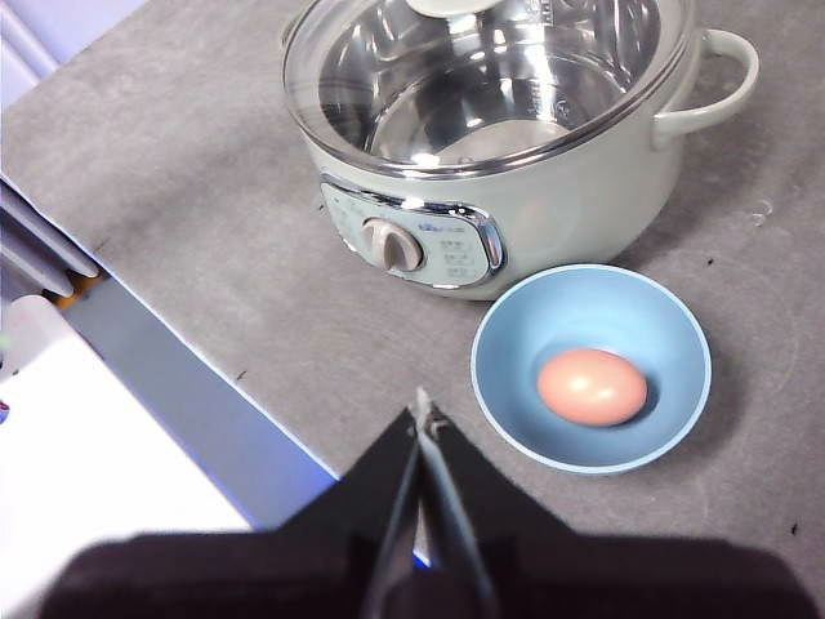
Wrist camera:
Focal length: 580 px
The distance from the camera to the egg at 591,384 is 32 cm.
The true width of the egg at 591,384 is 6 cm.
